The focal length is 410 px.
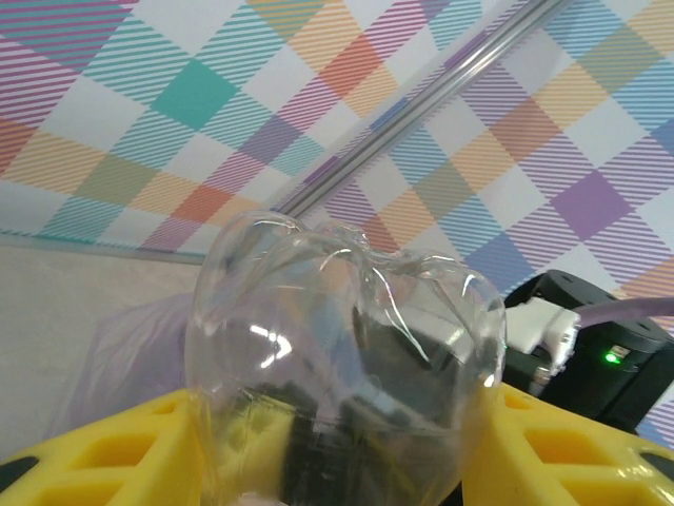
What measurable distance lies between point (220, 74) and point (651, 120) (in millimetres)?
667

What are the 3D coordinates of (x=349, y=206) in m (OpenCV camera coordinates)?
(0.038, -0.102, 0.879)

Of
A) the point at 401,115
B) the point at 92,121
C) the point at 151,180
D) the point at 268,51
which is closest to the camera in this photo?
the point at 92,121

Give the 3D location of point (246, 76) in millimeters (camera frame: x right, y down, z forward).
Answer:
(-113, -240, 555)

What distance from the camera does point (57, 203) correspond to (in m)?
0.569

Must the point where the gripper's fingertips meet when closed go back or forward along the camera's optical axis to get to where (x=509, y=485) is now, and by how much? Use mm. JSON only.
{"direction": "back", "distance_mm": 27}

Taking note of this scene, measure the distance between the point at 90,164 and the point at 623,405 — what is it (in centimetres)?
60.9

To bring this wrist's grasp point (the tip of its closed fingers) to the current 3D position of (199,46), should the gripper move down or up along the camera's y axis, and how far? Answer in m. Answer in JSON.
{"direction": "up", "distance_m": 0.279}

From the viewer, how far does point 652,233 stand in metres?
0.646

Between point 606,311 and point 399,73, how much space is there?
64.2cm

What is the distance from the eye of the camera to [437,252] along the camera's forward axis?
2.598 ft

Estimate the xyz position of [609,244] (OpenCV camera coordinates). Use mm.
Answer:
(456, -17, 670)

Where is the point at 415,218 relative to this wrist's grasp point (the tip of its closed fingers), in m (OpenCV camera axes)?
(0.166, -0.105, 0.723)

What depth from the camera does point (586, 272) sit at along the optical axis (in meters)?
0.681

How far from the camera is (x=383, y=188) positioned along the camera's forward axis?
849 millimetres

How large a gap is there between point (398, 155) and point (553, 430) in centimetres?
81.0

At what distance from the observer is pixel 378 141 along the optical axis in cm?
83.3

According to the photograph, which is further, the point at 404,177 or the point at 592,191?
the point at 404,177

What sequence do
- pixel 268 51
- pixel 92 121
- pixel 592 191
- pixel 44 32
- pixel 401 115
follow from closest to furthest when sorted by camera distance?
1. pixel 44 32
2. pixel 92 121
3. pixel 268 51
4. pixel 592 191
5. pixel 401 115

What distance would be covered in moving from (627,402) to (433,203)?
62.9cm

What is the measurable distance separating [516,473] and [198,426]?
2.22 inches

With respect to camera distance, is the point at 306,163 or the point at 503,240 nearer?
the point at 503,240

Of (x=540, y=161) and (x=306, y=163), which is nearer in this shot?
(x=540, y=161)

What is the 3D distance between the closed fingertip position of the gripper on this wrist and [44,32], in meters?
0.469

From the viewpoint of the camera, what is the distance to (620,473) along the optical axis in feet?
0.189

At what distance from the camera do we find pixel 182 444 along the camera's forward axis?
0.072 metres

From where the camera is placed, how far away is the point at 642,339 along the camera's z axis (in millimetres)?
178
